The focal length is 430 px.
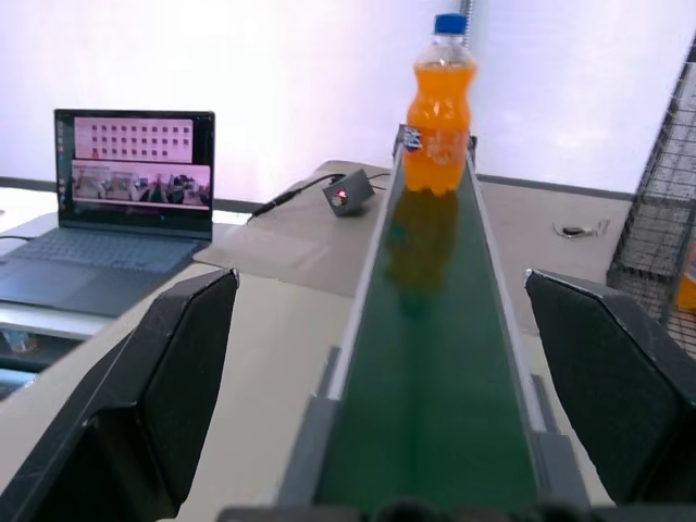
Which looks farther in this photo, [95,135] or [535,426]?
[95,135]

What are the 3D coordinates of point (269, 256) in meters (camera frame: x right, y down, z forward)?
(-0.089, -0.007, 0.483)

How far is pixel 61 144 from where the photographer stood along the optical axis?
2.692 ft

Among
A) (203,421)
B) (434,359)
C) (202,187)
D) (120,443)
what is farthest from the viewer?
(202,187)

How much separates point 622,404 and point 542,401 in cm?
13.9

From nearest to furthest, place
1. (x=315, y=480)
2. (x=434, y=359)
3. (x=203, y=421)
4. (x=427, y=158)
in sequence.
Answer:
1. (x=203, y=421)
2. (x=315, y=480)
3. (x=434, y=359)
4. (x=427, y=158)

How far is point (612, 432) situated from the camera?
7.2 cm

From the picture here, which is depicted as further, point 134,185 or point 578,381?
point 134,185

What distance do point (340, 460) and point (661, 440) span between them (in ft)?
0.427

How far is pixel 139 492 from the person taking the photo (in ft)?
0.211

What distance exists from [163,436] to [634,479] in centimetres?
7.4

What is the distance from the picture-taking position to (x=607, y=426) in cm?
7.4

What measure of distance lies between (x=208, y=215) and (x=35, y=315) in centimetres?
31.4

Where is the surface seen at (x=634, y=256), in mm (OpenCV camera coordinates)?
(285, -6, 423)

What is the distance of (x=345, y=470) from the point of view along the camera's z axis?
16.7cm

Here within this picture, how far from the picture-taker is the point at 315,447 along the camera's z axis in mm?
172

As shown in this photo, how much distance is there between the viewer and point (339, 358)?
0.225m

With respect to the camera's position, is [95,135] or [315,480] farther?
[95,135]

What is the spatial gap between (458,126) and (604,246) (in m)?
0.259

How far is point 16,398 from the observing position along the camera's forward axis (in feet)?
0.947

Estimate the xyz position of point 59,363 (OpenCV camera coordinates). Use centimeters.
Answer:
(-22.0, 7.7, 32.4)

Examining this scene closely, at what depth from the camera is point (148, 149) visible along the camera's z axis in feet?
2.522

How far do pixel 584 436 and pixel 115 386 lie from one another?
0.269 ft
